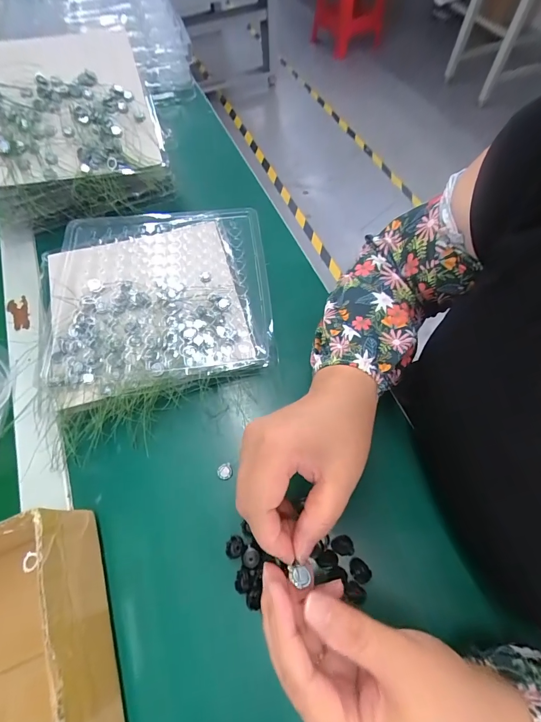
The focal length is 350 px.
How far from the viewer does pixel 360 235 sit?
1.549 metres

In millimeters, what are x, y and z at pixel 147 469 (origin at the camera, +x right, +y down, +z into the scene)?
(-107, 95, 301)

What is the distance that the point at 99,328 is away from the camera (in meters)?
0.341

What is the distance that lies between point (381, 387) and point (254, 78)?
2.565 meters

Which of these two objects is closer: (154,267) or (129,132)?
(154,267)

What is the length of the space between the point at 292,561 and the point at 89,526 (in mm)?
168

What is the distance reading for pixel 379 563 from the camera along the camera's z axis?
302mm

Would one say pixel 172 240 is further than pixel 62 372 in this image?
Yes

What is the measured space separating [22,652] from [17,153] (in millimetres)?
480

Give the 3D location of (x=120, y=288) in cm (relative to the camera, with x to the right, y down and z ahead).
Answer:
(-15.6, -7.6, 35.9)

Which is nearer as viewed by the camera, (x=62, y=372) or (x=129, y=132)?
(x=62, y=372)

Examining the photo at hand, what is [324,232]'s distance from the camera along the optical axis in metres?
1.514

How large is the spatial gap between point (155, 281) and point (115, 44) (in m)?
0.378

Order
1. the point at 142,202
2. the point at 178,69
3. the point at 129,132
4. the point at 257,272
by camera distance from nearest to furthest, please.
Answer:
1. the point at 257,272
2. the point at 129,132
3. the point at 142,202
4. the point at 178,69

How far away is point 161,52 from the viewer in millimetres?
543

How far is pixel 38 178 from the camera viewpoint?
386 millimetres

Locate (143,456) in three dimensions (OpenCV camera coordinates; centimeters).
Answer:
(-11.2, 8.5, 30.5)

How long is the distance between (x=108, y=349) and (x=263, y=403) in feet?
0.515

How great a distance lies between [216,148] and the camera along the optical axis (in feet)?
1.816

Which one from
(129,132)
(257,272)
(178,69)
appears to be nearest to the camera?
(257,272)

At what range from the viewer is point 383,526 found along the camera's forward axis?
32.0 centimetres

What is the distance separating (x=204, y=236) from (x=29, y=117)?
9.65 inches

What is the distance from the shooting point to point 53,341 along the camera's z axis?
1.103 feet
